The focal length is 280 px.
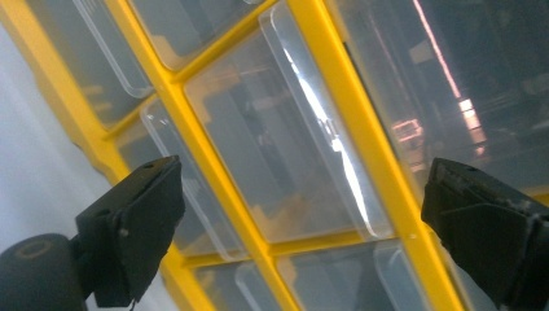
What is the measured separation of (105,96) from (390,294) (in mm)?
218

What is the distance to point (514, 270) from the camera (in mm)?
62

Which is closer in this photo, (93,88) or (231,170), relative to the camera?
(231,170)

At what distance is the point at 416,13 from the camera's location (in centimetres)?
10.8

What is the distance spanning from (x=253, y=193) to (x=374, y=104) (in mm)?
87

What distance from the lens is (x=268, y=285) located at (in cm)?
18.7

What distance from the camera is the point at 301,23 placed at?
4.56 inches

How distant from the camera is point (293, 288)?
0.600ft

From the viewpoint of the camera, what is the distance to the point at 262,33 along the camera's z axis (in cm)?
12.9

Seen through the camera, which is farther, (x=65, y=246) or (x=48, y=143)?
(x=48, y=143)

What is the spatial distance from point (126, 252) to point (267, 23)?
0.330ft

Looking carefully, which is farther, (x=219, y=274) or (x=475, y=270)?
(x=219, y=274)

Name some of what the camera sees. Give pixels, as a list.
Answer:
- clear middle-row drawer [285,130]

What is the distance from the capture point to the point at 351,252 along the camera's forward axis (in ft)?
0.49

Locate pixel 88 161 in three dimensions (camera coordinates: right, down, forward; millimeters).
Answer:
(-150, 5, 226)

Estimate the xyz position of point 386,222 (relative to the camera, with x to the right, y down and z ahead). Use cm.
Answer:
(5.3, 3.1, 13.1)

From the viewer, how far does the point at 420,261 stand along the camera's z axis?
0.432 feet

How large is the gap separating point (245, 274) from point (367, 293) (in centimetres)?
7.9
